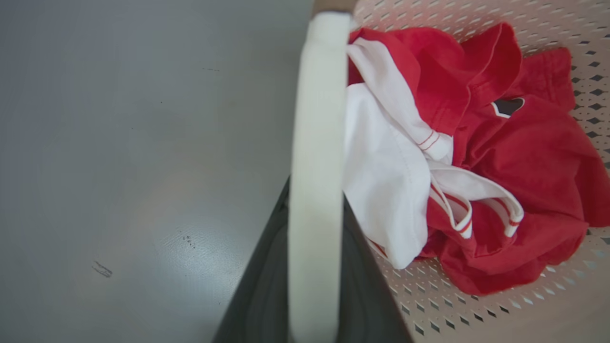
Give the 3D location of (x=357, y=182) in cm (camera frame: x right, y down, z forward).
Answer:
(3.2, 1.1, 14.3)

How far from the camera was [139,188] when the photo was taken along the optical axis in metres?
0.19

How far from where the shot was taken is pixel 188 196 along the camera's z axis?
20.1 centimetres

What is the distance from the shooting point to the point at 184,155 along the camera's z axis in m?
0.19

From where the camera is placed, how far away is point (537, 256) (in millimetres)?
168

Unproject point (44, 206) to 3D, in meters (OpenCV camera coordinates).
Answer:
(-0.219, 0.037, 0.185)

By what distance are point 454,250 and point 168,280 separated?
246 mm

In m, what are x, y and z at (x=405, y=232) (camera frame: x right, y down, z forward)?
(0.064, 0.043, 0.146)

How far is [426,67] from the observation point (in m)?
0.16

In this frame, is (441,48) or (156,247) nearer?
(441,48)

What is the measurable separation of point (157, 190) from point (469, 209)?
233 mm

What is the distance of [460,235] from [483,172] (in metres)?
0.07

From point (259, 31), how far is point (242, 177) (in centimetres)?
12.4

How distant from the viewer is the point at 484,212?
0.516 feet

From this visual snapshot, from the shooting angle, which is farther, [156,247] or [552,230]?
[156,247]

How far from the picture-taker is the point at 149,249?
20.4 centimetres

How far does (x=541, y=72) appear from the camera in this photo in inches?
6.79

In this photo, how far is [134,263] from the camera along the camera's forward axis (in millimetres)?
205

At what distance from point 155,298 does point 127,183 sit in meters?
0.11

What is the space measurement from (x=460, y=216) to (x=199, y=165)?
0.20 meters

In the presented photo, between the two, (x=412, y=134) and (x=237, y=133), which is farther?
(x=237, y=133)
